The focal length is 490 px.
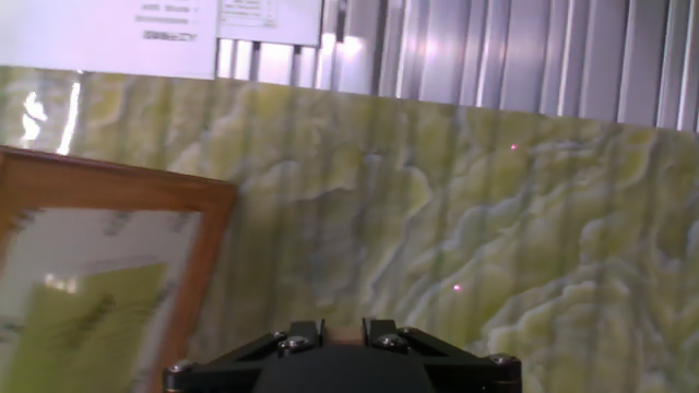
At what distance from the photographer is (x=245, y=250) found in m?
0.484

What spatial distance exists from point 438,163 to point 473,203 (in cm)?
5.3

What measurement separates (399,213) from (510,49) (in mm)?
196

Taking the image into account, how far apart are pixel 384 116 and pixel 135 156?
24.5 cm

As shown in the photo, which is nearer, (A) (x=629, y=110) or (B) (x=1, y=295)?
(B) (x=1, y=295)

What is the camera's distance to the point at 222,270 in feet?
1.586

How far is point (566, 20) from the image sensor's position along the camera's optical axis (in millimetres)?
491

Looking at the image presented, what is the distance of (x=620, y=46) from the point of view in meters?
0.492

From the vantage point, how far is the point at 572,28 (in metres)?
0.491

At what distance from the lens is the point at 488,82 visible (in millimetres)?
489

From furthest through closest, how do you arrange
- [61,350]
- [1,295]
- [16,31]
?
[16,31], [61,350], [1,295]

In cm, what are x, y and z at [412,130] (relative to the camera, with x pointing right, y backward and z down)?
(5.9, -48.5, -6.1)

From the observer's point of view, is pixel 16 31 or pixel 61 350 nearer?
pixel 61 350

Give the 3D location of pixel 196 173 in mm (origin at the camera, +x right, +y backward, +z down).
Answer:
(-153, -482, -19)

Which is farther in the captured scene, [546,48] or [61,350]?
[546,48]

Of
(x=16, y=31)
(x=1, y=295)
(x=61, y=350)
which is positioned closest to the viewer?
(x=1, y=295)

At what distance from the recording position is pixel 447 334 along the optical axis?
19.18 inches

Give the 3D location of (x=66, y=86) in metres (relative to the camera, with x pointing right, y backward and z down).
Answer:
(-0.277, -0.479, -0.102)

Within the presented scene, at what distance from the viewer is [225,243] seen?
483 millimetres

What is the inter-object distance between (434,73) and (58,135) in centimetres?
37.0

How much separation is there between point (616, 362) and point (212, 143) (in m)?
0.452

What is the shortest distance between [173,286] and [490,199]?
0.310 meters

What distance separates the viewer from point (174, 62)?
1.576 feet
